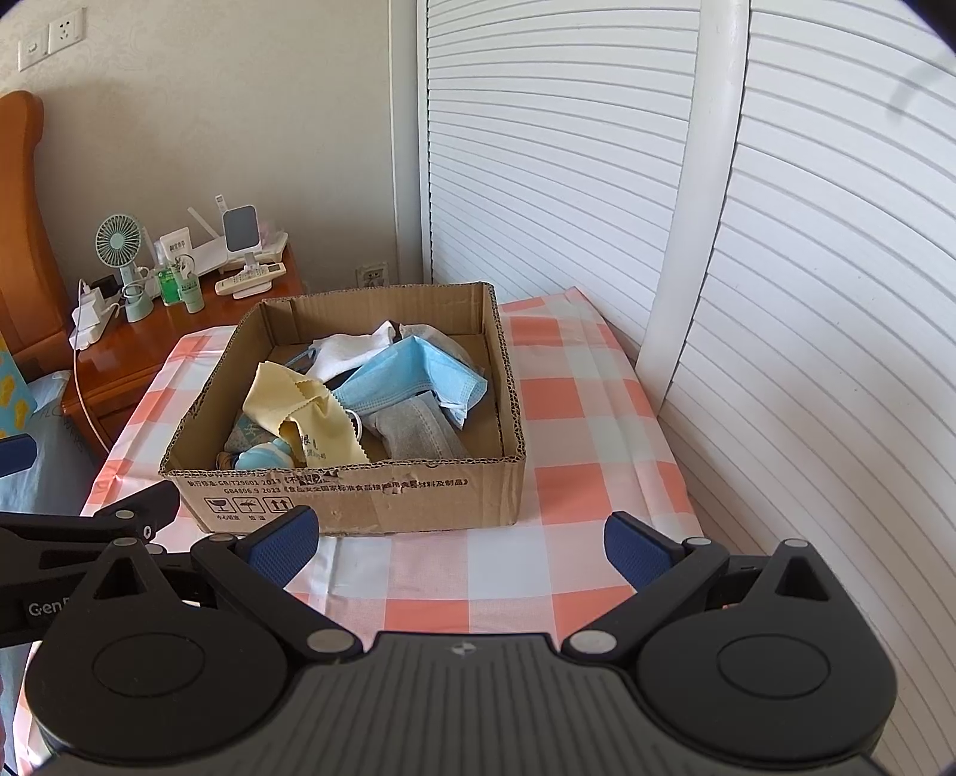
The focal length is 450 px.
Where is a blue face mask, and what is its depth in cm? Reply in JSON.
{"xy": [410, 368], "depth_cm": 38.6}
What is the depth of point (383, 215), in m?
1.013
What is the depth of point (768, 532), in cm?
34.6
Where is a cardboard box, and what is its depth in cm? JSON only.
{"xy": [380, 496], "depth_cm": 28.0}
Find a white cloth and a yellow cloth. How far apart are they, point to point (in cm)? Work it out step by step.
White cloth: at (340, 354), depth ≈ 39.5 cm
Yellow cloth: at (290, 405), depth ≈ 35.4 cm
Offset across the image ≈ 5.7 cm
Depth offset = 39.5 − 35.4 = 4.1 cm
Total distance = √(offset across the image² + depth offset²) = √(5.7² + 4.1²) = 7.0 cm
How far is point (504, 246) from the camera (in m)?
0.735
